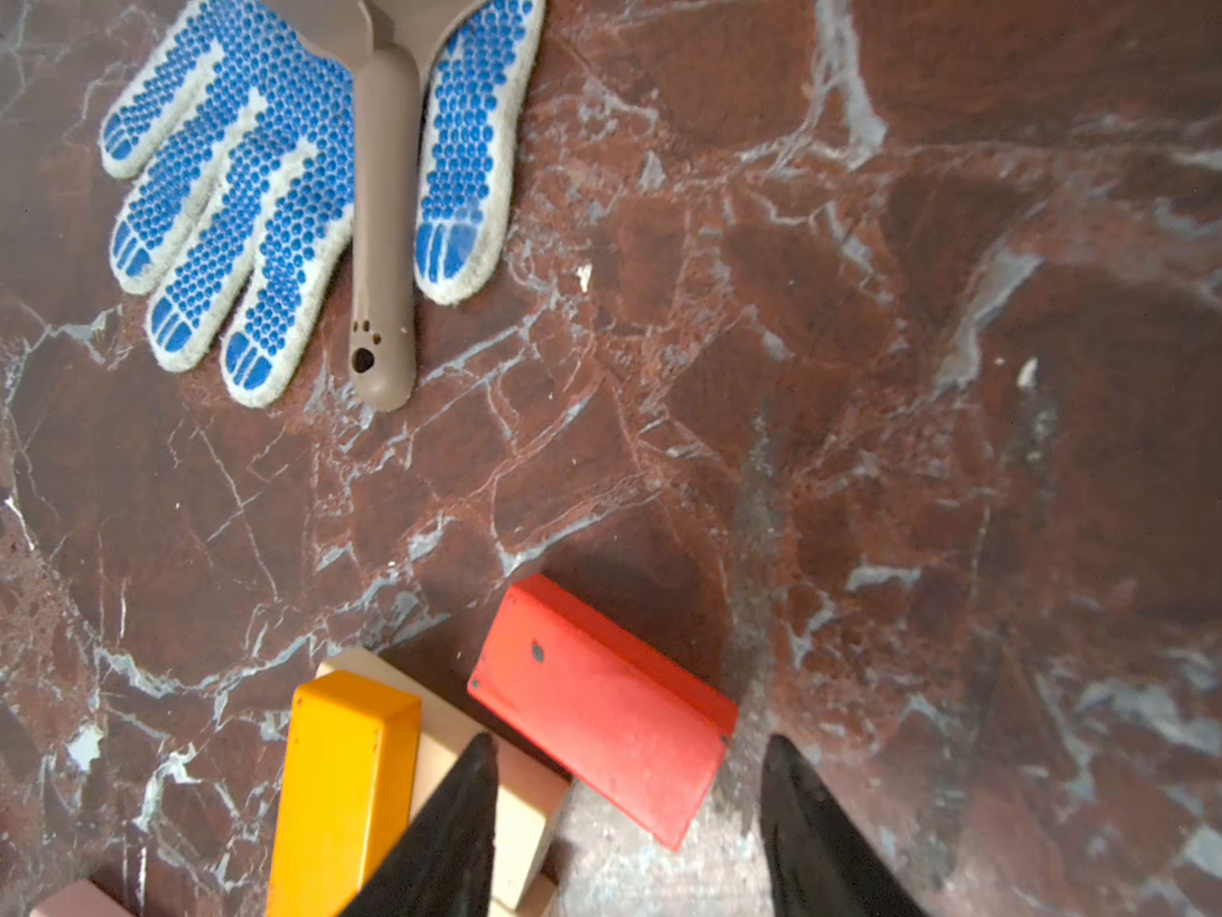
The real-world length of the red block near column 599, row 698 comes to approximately 5.9 centimetres.
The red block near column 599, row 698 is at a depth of 11.6 centimetres.
